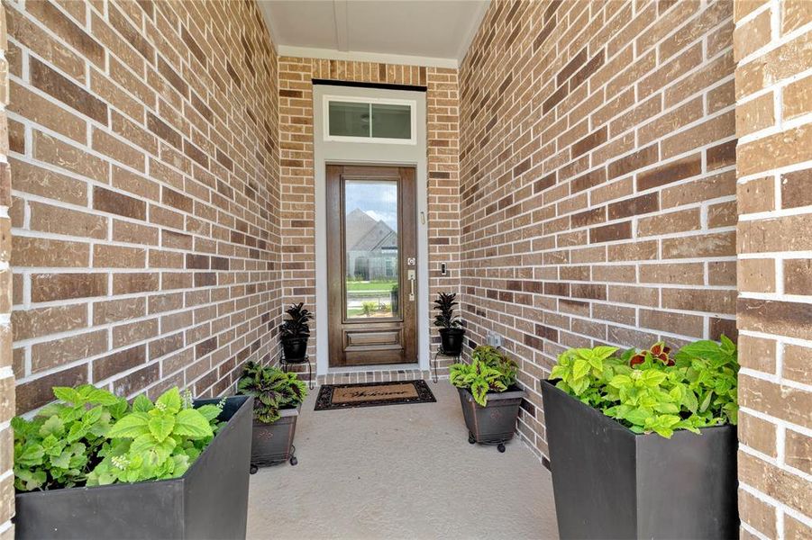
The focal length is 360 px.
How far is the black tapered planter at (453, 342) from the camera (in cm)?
325.6
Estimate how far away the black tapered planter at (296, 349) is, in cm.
306.6
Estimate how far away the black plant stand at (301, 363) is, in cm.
318.4
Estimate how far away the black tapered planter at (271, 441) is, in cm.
191.2
